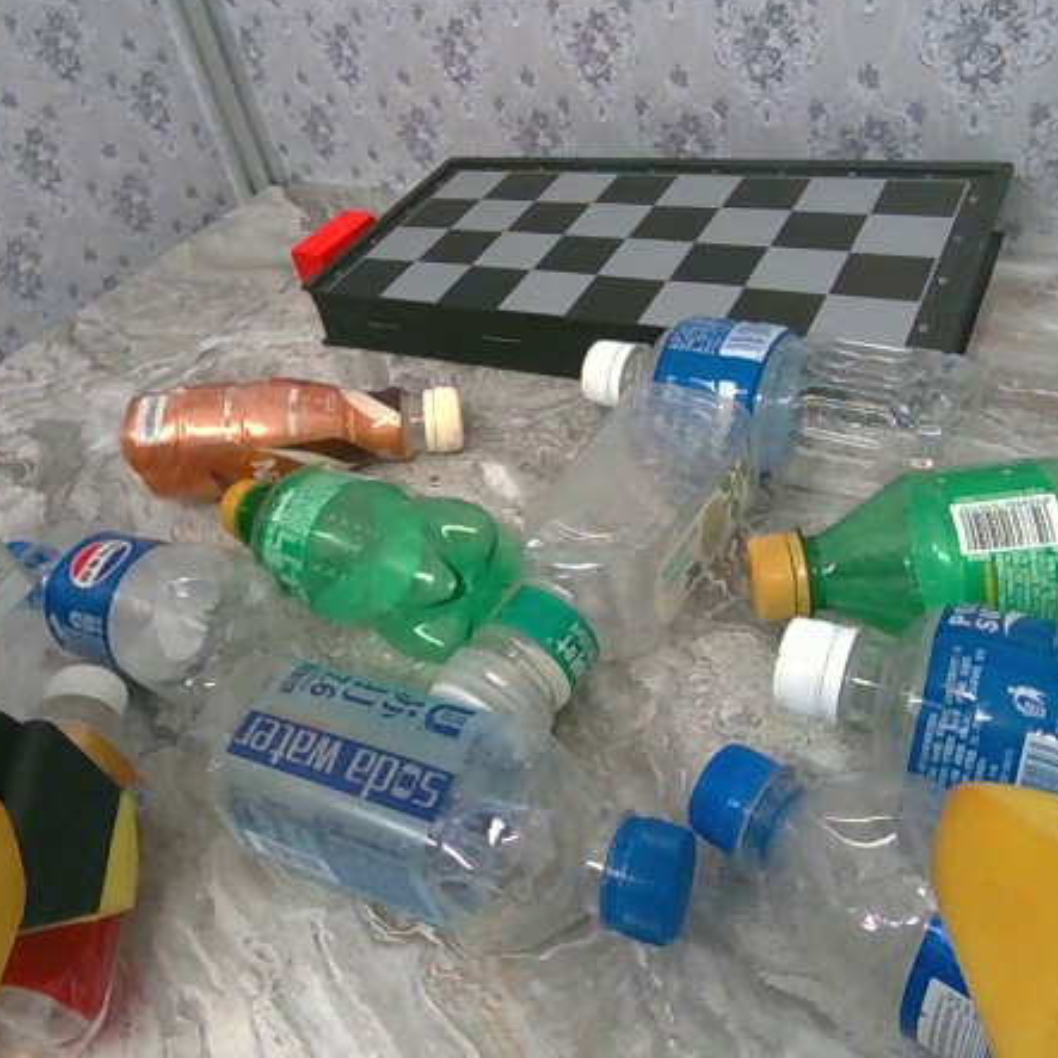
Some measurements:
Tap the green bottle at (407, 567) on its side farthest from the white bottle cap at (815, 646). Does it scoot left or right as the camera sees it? Right.
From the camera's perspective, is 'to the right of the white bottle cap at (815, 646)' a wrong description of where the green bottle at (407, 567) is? Yes.
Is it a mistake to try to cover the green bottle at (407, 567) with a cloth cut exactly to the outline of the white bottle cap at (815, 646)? Yes.
